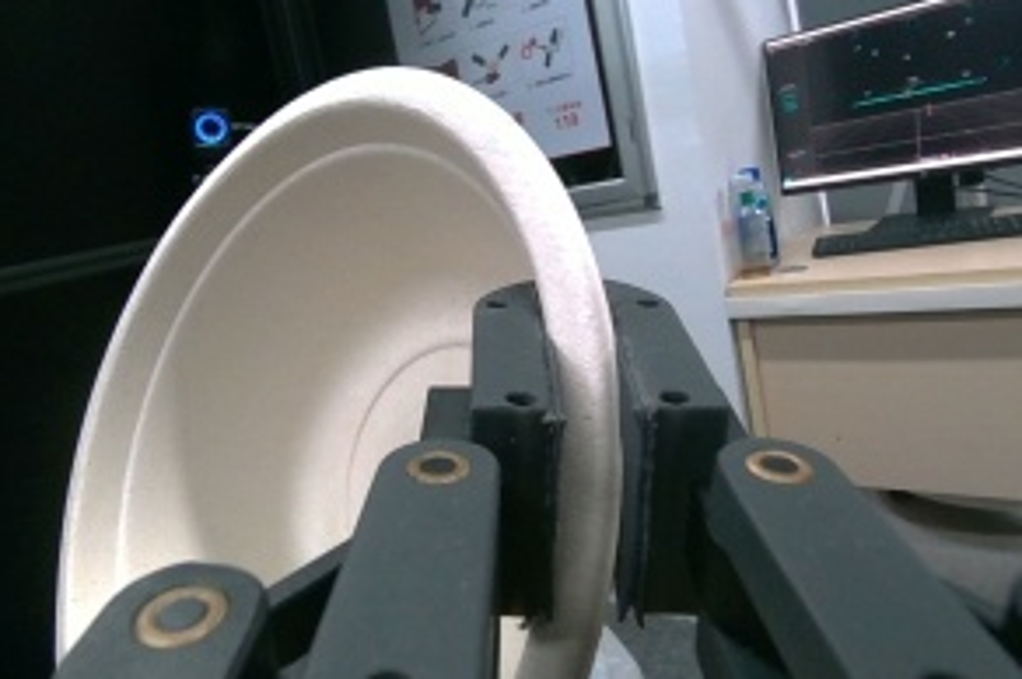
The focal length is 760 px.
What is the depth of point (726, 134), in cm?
150.3
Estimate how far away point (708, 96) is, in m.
1.453
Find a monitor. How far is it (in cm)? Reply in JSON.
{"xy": [929, 92], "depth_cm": 152.0}
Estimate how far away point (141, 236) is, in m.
1.375
